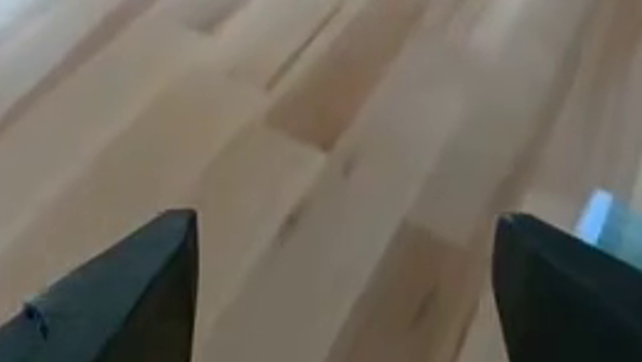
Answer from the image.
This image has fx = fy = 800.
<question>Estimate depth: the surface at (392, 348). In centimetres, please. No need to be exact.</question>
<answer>~30 cm.</answer>
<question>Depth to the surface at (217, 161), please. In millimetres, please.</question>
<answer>~358 mm.</answer>
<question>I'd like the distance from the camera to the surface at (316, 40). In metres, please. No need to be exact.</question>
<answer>~0.42 m.</answer>
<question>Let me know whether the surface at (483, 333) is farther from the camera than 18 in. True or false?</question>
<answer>False.</answer>
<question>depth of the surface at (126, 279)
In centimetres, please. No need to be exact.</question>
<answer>~8 cm.</answer>
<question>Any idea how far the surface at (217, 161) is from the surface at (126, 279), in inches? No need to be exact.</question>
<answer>~11 in.</answer>
